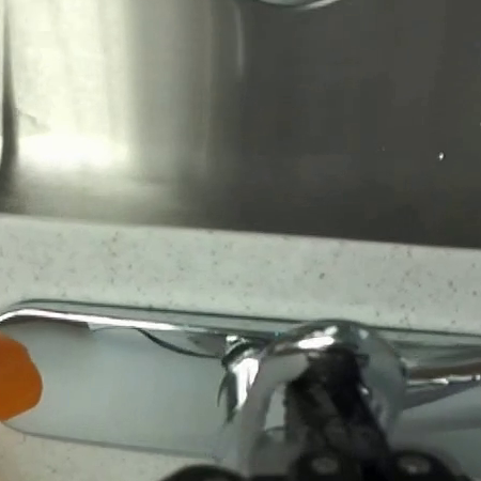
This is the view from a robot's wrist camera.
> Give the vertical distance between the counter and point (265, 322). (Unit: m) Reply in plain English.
Measured up from the counter, point (265, 322) is at 0.00 metres.
